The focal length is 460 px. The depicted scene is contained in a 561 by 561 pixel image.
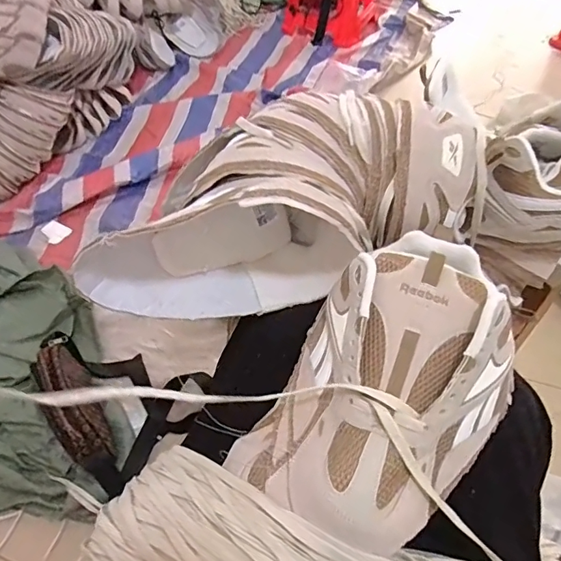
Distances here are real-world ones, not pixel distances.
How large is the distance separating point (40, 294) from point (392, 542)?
0.88 metres

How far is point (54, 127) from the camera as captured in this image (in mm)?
1258

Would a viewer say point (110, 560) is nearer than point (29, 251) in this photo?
Yes

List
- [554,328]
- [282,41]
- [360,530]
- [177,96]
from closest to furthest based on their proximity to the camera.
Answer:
[360,530], [554,328], [177,96], [282,41]

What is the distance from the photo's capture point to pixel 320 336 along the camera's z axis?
387 millimetres

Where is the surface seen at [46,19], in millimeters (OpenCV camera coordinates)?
(-598, -668, 1180)

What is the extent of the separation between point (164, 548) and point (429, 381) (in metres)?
0.22

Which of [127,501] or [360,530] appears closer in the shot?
[360,530]

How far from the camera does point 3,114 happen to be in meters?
1.20

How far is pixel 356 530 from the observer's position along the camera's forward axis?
0.959 ft

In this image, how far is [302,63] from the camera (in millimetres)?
1678

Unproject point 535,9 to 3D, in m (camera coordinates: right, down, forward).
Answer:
(1.145, -1.218, 2.074)

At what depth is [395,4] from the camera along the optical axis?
1942mm

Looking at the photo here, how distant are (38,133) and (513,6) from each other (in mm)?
2092

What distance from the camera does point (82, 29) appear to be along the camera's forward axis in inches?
48.02

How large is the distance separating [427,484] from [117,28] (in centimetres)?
150.5

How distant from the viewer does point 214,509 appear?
0.34 meters

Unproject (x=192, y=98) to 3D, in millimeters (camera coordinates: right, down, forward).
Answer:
(-289, -597, 1513)

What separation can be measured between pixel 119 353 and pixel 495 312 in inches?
31.85

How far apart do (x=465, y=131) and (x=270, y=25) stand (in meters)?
1.66

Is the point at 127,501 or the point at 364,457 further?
the point at 127,501

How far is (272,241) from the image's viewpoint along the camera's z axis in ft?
1.58

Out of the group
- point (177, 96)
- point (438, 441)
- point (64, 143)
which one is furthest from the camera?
point (177, 96)
